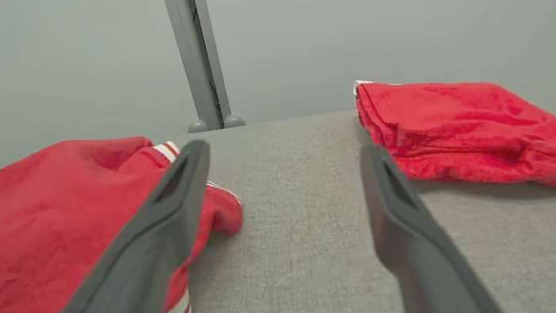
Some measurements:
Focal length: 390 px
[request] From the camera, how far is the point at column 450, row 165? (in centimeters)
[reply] Roughly 26.4cm.
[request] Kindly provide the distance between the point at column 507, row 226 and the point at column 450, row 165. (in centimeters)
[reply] Around 5.2cm.
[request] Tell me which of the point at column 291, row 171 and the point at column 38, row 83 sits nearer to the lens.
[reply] The point at column 291, row 171, I think.
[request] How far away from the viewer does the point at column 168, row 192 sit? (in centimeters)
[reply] About 8.9cm.
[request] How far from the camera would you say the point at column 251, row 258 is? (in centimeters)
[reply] Somewhere near 24.9cm.
